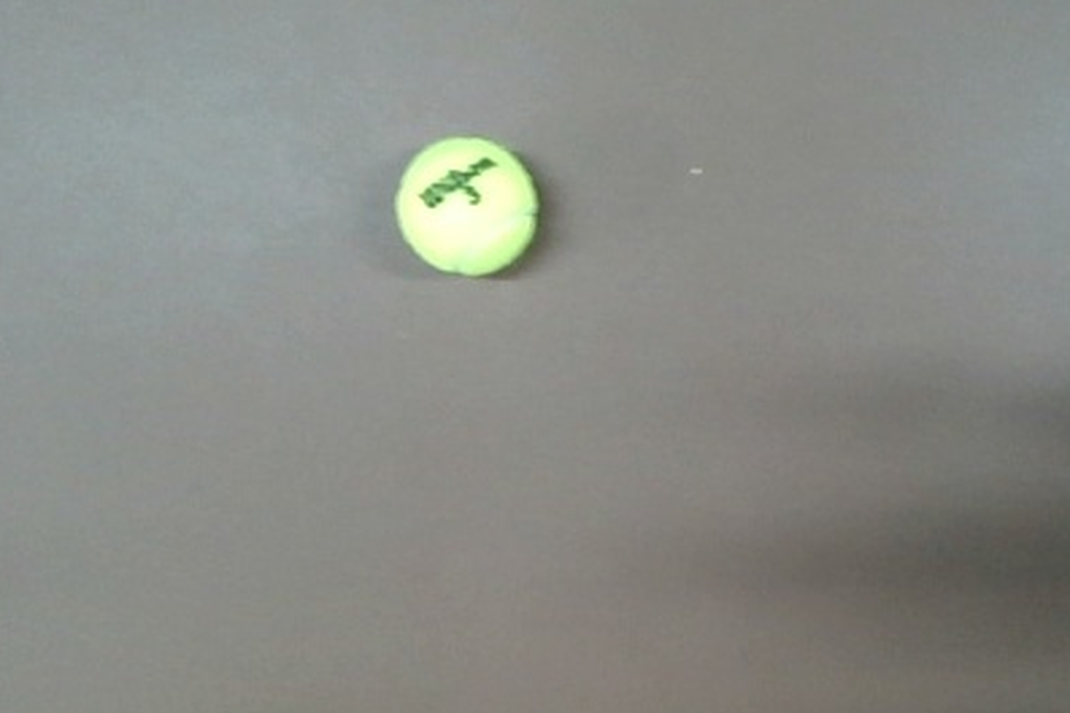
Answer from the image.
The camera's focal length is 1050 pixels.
Question: For my lab report, what is the width of the ball?
(A) 4.2 cm
(B) 7.1 cm
(C) 2.5 cm
(D) 12.0 cm
Answer: (B) 7.1 cm

Question: How far back from the lens is the ball?
(A) 51.0 cm
(B) 26.8 cm
Answer: (A) 51.0 cm

